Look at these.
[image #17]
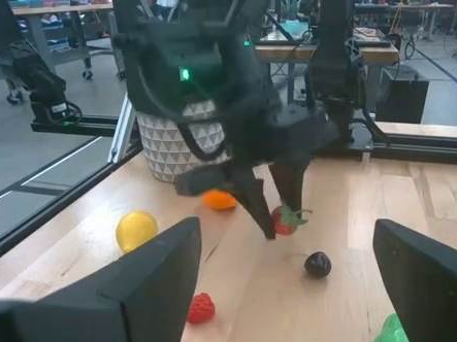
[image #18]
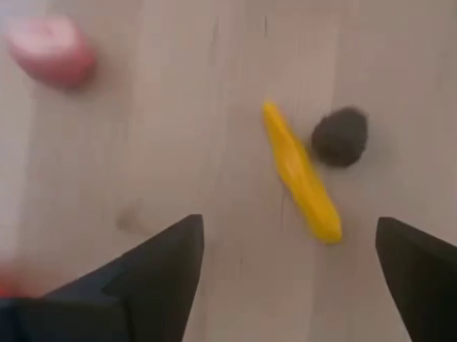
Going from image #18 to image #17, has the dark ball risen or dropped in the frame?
Dropped.

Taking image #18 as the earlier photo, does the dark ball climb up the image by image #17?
No.

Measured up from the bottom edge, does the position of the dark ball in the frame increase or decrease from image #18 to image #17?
Decrease.

